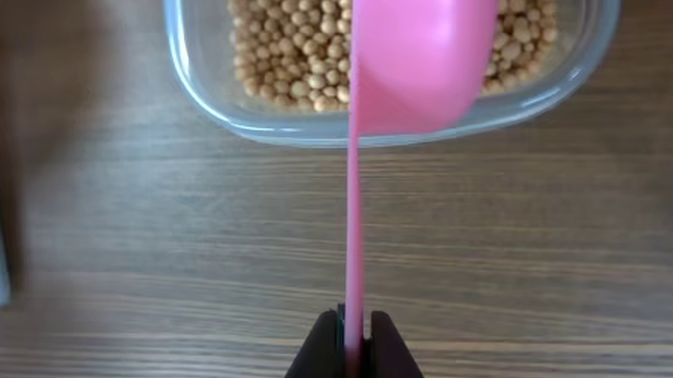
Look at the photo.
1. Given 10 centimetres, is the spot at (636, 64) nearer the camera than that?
no
